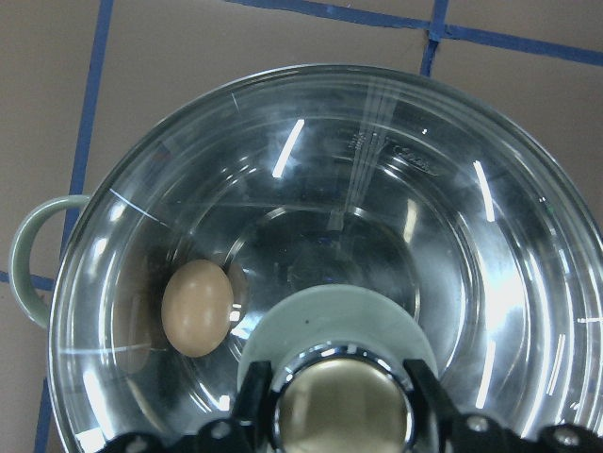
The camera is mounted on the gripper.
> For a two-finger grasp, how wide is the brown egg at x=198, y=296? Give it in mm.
39 mm.
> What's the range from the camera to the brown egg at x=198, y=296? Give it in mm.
256 mm.
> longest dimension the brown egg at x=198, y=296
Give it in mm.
57 mm.
